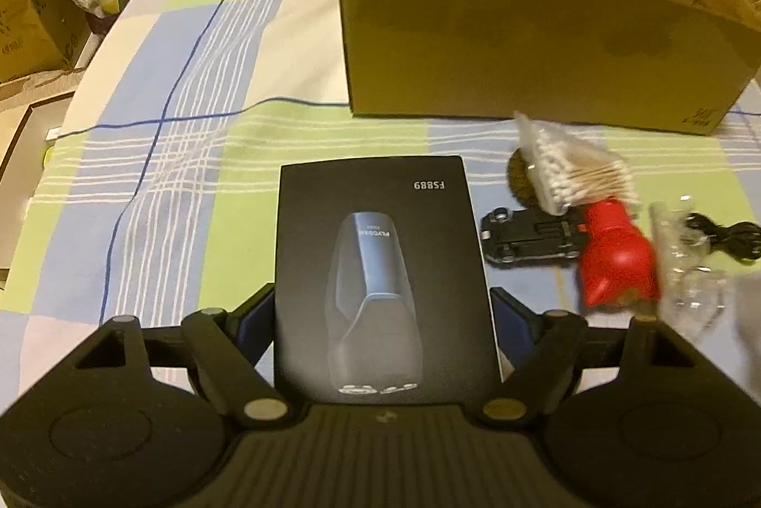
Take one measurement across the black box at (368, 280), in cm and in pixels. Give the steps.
True span ≈ 7.5 cm
Edges: (275, 279), (485, 282)
Apparent span = √((485 - 275)² + (282 - 279)²) = 210 px
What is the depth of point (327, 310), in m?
0.133
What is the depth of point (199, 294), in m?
0.223
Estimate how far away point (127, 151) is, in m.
0.280
